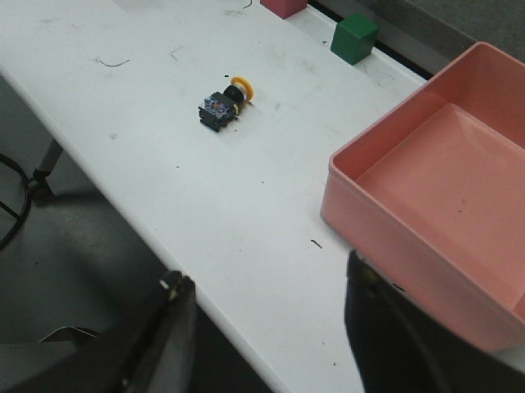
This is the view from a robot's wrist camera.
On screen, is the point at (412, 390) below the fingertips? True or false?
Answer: True
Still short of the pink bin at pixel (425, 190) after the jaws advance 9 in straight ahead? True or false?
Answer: True
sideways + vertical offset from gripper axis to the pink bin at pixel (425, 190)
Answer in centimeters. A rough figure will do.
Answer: 20 right, then 11 down
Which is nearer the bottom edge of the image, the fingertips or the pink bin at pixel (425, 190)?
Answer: The fingertips
